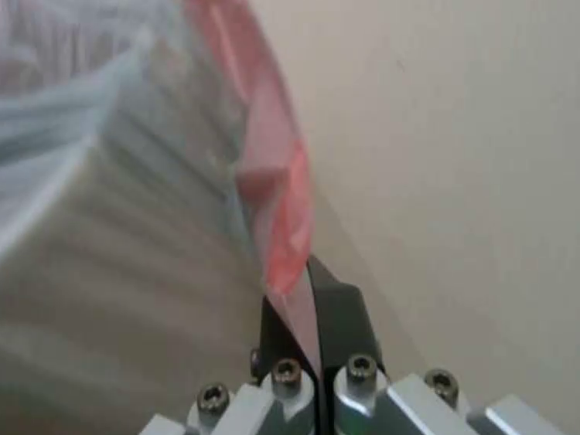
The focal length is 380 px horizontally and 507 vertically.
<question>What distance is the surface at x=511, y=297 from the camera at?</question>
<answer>619 mm</answer>
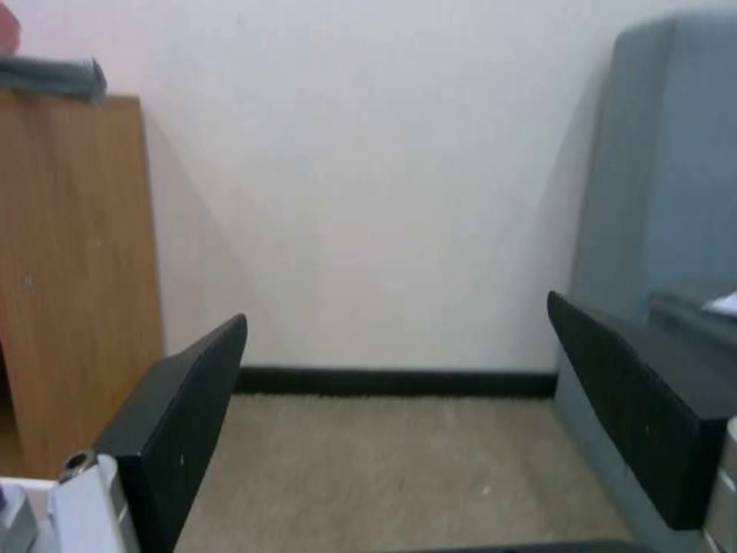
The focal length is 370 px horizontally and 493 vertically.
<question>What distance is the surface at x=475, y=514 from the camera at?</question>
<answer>601 mm</answer>
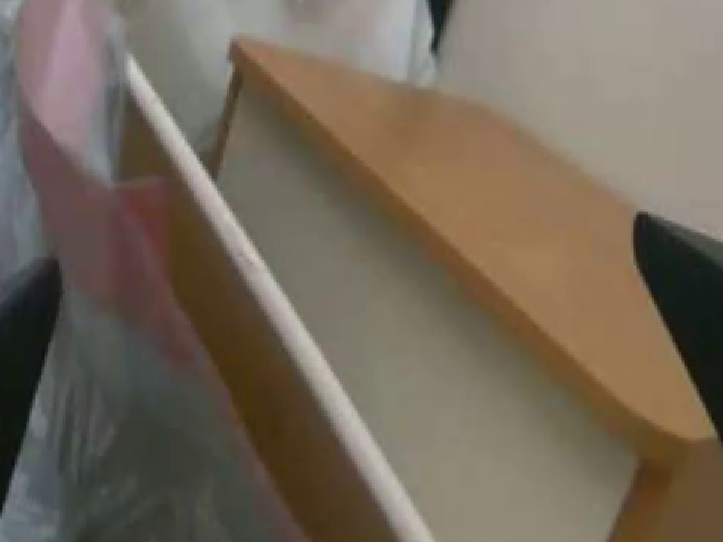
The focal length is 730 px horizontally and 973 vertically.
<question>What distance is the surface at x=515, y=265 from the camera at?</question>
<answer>400 mm</answer>
